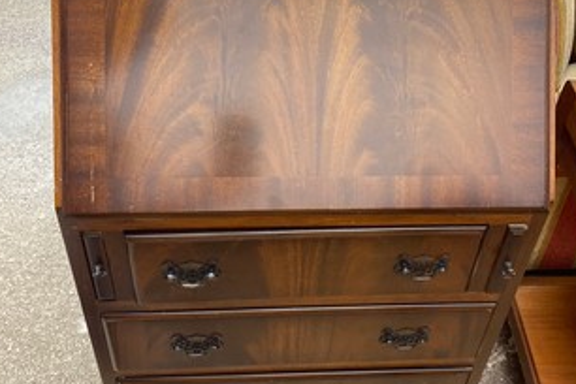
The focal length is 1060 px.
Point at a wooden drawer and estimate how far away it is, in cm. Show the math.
Position in the image: (298, 339)
Opposite edges: (110, 343), (482, 332)
Apparent span = sqrt((482 - 110)**2 + (343 - 332)**2) = 372 px
True span ~ 49.1 cm
Distance from the camera = focal length * true span / apparent span = 1060 * 49.1 / 372 = 139.9 cm
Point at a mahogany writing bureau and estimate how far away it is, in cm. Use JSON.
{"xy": [294, 144], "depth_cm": 121.6}
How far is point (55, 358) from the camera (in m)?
1.948
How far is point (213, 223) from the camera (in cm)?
122.0
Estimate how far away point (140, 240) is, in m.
1.232
